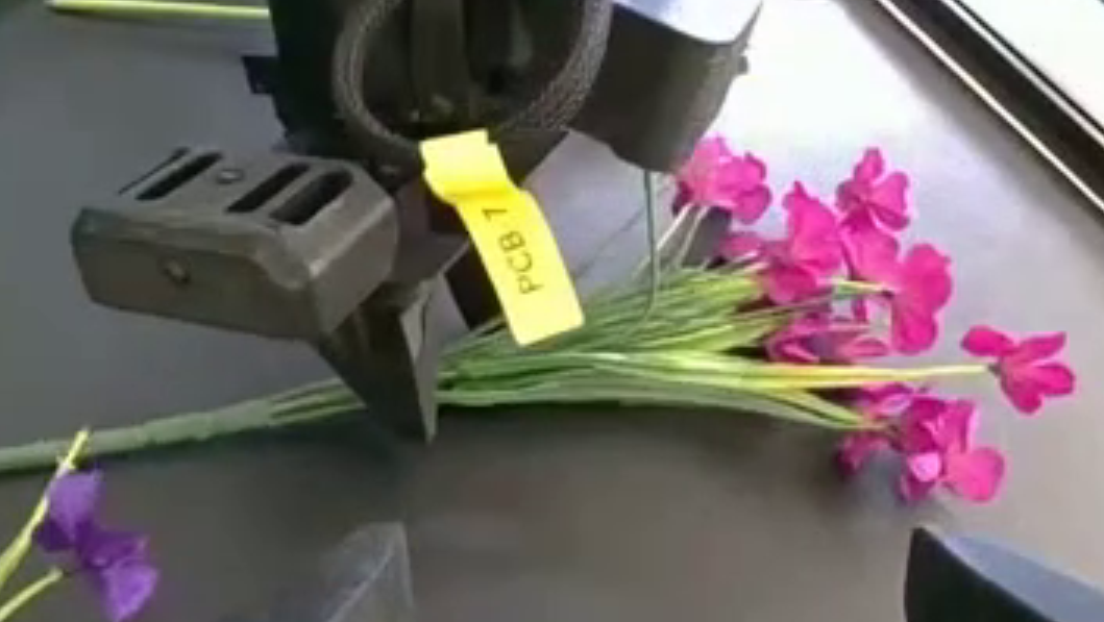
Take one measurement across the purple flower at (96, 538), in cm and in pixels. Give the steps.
Actual size: about 2.9 cm
Opposite edges: (49, 492), (151, 593)
Apparent size = sqrt((151 - 49)^2 + (593 - 492)^2) = 144 px
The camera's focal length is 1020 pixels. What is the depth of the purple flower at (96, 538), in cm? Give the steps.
Depth = focal length * actual size / apparent size = 1020 * 2.9 / 144 = 20.5 cm
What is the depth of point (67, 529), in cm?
20.7
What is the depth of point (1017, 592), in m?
0.086
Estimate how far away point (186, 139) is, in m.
0.348
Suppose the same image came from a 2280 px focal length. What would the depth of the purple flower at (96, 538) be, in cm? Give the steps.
Depth = focal length * actual size / apparent size = 2280 * 2.9 / 144 = 45.9 cm
